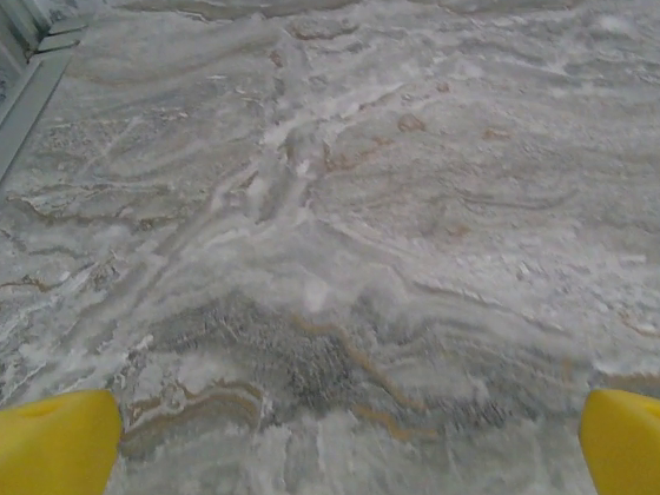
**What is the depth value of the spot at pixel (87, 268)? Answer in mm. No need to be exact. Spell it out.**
two hundred twenty-three millimetres

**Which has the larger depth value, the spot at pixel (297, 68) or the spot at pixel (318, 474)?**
the spot at pixel (297, 68)

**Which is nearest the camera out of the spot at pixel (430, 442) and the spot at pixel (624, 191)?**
the spot at pixel (430, 442)

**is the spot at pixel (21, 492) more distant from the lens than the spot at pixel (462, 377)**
no

